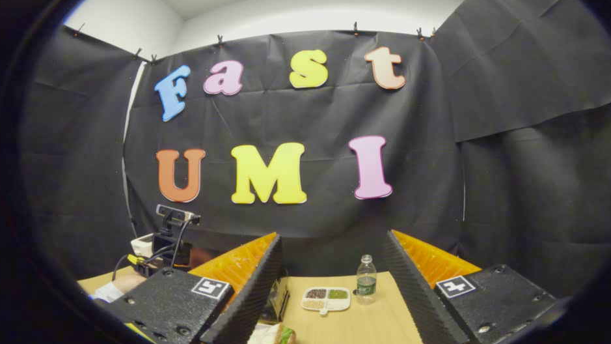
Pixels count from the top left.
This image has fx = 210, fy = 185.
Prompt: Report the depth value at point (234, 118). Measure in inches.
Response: 37.3 inches

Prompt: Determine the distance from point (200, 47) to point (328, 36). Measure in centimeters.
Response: 80.0 centimeters

